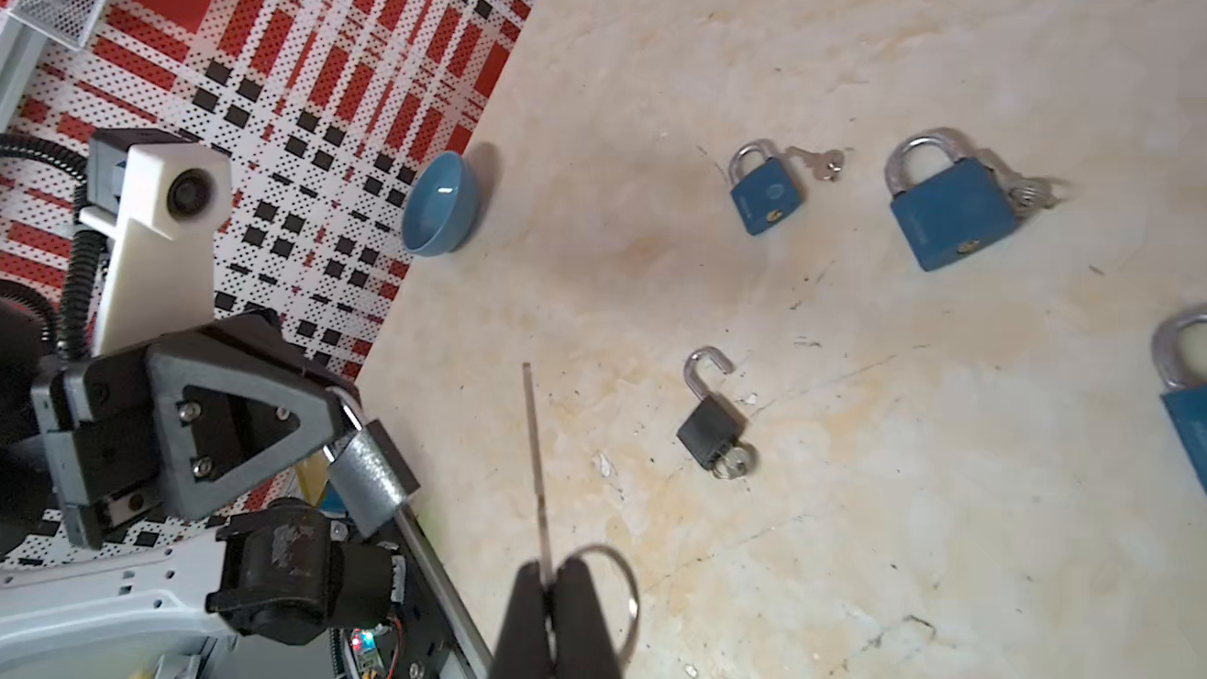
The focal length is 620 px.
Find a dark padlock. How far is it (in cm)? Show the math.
Position in the image: (711, 432)
Edges: (696, 349), (720, 477)
Span in the image = √((720 - 696)² + (477 - 349)²) = 130 px
Actual span ≈ 7.7 cm
Distance = focal length × actual span / span in the image = 620 × 7.7 / 130 = 36.7 cm
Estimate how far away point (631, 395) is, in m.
0.436
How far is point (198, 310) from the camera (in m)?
0.274
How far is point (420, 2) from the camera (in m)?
0.762
